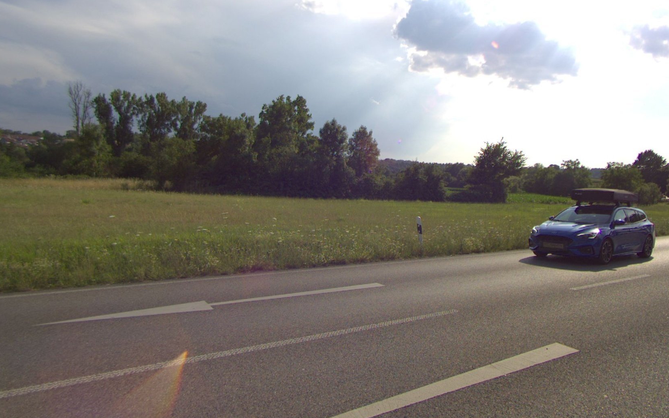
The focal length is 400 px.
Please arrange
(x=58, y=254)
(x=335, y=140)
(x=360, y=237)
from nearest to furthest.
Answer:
(x=58, y=254) < (x=360, y=237) < (x=335, y=140)

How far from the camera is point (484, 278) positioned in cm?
756

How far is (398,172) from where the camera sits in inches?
2210

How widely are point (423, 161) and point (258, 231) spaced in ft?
158

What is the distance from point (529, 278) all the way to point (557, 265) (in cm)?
211

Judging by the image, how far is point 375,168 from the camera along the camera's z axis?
53.7m

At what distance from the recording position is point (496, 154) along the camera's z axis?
57.8 m

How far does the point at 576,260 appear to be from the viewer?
10020mm

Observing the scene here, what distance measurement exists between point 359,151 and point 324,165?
5488 mm

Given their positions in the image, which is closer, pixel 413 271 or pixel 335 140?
pixel 413 271

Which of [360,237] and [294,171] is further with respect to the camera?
[294,171]

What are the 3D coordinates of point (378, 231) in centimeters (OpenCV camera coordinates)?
(121, 59, 1101)

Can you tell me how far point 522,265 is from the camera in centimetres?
904

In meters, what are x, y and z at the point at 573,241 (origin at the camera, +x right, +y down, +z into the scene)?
(6.36, 0.82, 10.57)

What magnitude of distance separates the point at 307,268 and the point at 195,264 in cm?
223

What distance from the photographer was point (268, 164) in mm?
46868

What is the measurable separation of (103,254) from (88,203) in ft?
26.6

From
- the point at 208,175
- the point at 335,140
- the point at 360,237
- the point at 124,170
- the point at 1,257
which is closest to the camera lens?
the point at 1,257

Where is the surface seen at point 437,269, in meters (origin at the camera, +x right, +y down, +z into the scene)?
(2.15, 1.21, 8.34)

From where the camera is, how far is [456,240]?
11711 mm

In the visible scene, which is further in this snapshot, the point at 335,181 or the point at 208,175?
the point at 335,181

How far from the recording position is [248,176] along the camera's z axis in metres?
45.1

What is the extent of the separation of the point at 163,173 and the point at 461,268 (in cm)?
3871
